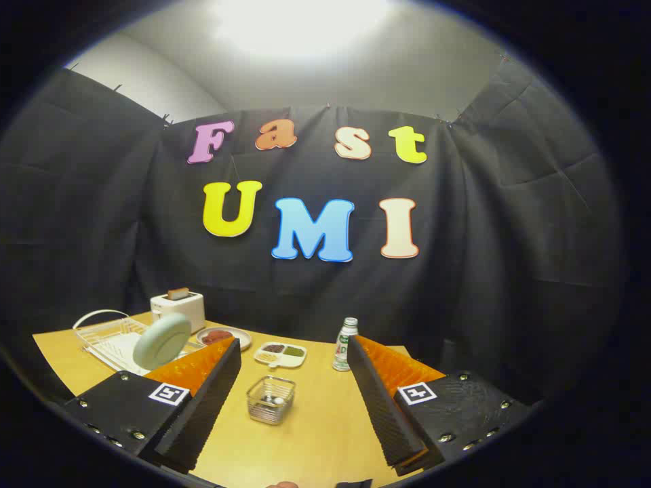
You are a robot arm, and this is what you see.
the white toaster at (179, 309) z-depth: 61.3 centimetres
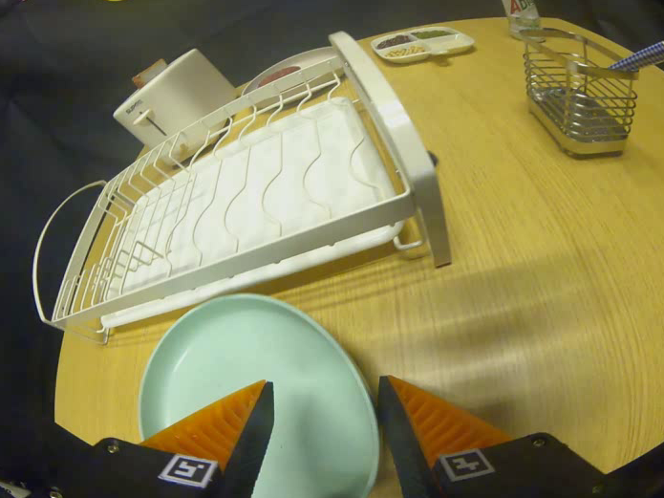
the white box-like appliance at (174, 97) z-depth: 35.7 centimetres
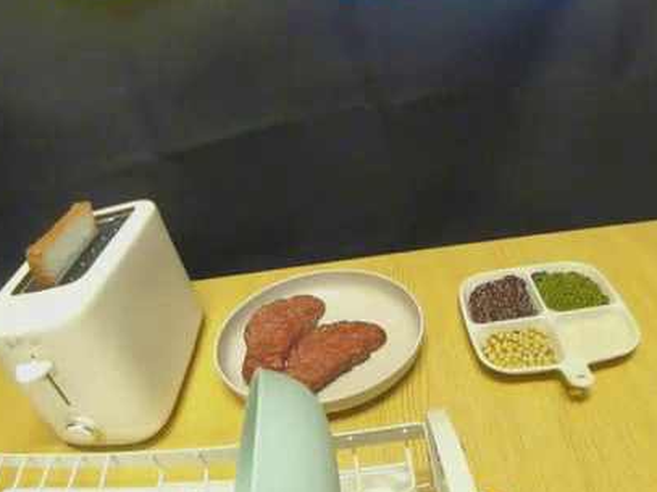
the spot at (7, 233) z-depth: 71.9 centimetres
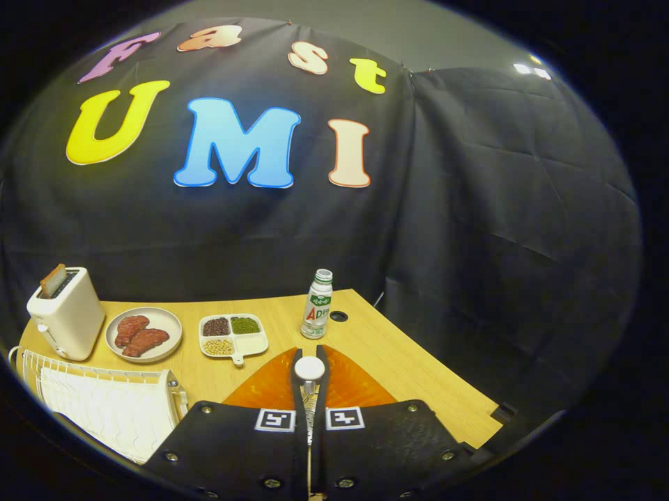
the plate at (166, 348) z-depth: 34.1 centimetres
